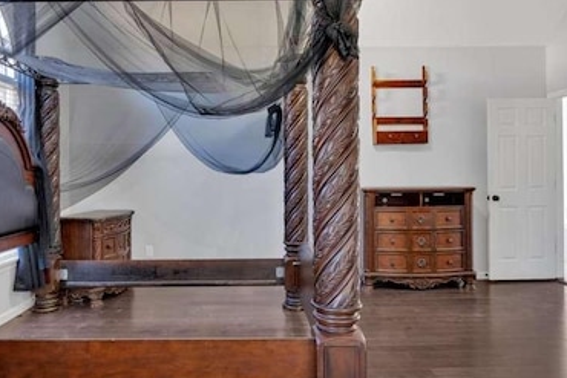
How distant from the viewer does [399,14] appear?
488 centimetres

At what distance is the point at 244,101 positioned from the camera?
2.22 metres

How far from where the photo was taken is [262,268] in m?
3.68

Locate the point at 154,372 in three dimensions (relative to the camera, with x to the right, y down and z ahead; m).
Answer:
(-0.61, 0.86, 2.07)

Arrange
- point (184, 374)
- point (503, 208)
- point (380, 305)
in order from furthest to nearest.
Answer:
point (503, 208)
point (380, 305)
point (184, 374)

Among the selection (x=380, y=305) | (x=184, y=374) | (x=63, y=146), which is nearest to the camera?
(x=184, y=374)

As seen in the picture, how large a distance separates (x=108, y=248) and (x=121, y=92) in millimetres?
1646

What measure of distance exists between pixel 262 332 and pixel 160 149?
252 cm

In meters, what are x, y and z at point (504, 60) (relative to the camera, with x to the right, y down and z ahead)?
(2.51, -1.48, 5.29)

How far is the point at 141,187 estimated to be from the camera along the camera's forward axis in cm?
495

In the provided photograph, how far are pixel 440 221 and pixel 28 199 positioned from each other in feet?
12.5

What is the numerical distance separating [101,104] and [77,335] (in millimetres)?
1671

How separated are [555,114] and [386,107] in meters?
1.76

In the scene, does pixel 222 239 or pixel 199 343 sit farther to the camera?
pixel 222 239

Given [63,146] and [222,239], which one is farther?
[222,239]

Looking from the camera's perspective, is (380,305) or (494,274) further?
(494,274)

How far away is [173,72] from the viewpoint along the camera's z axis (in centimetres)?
212

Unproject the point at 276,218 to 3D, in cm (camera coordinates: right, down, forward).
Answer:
(-10, 33, 511)

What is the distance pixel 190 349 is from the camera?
6.85 ft

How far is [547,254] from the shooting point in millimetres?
5095

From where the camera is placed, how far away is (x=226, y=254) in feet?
16.6

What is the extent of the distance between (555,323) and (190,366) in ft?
9.99

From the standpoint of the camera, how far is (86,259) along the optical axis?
12.5 ft
